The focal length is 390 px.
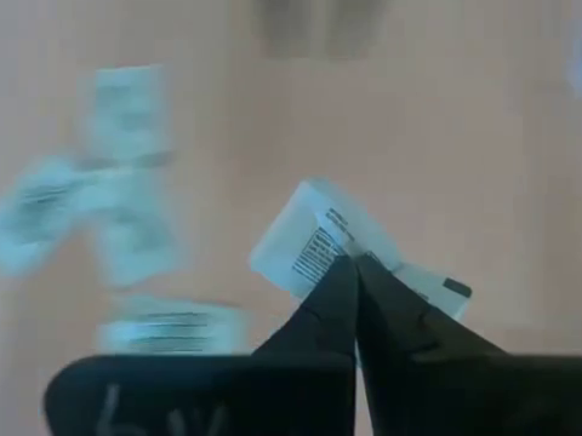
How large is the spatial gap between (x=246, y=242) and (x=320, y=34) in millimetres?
145

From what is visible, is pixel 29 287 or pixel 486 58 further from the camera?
pixel 486 58

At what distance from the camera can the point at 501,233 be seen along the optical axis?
23.5cm

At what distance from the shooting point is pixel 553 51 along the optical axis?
27.4cm

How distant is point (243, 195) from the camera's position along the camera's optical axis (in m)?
0.222

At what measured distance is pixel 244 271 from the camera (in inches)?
8.36

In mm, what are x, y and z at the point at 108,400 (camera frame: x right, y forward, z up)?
(-17, 36, -17)

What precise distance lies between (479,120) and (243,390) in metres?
0.264

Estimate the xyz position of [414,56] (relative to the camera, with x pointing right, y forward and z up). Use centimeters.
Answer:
(8.2, 25.9, 10.8)

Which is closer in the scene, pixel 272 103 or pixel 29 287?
pixel 29 287

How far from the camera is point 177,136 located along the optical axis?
0.743 ft

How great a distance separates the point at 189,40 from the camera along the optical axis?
0.242 m

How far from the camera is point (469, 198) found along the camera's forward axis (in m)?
0.238

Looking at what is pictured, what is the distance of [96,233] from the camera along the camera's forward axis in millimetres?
208

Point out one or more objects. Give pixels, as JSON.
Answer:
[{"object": "barcode", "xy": [327, 262]}]

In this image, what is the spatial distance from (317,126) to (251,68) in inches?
2.13

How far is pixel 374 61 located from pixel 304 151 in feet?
0.265

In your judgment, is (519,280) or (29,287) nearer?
(29,287)
